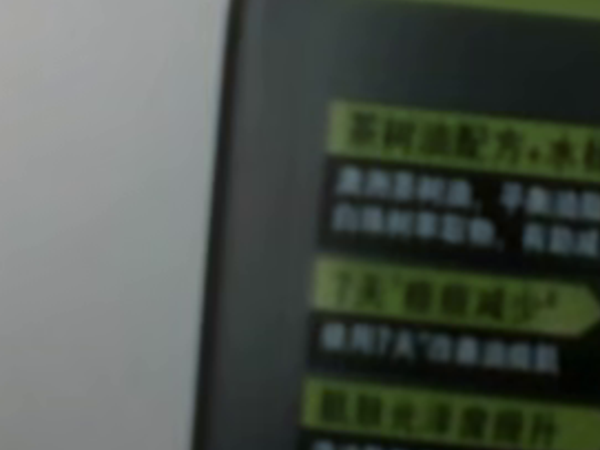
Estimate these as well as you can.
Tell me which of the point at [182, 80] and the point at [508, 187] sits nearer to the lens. The point at [508, 187]
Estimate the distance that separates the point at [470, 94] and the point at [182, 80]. 0.046 m
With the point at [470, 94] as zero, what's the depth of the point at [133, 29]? 0.038 m
